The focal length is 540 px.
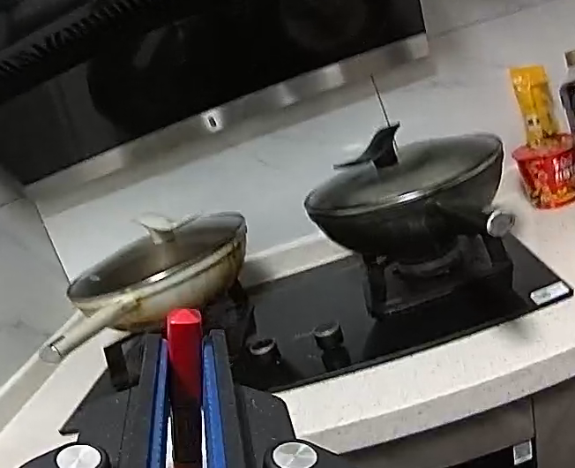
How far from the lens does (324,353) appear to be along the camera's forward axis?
29.50 inches

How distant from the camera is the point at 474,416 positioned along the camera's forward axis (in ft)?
1.933

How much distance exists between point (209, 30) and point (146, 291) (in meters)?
0.463

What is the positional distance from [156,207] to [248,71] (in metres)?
0.369

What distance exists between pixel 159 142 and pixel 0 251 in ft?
1.280

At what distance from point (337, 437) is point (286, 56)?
661 mm

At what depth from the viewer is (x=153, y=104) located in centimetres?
98.6

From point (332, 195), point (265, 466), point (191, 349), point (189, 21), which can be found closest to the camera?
point (265, 466)

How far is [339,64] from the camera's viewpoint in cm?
98.3

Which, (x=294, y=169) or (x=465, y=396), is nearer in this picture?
(x=465, y=396)

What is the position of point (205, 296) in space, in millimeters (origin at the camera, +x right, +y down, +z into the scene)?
(-122, 94, 814)

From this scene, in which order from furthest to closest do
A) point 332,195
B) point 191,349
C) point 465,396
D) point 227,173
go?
point 227,173 → point 332,195 → point 465,396 → point 191,349

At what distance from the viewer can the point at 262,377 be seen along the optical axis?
2.438 ft

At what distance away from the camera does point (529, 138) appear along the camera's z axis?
1.028 metres

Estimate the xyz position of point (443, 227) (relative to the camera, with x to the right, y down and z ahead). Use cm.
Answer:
(21.7, -0.8, 73.8)

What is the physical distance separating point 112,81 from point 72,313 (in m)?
0.553

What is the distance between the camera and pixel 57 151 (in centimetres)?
102.3

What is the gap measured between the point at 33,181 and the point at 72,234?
166 mm

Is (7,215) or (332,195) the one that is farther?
(7,215)

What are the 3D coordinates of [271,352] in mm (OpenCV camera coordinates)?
(-20, 161, 735)

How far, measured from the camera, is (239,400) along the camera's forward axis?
96 millimetres

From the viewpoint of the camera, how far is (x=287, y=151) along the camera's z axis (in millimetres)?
1107

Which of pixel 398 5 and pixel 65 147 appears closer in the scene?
pixel 398 5
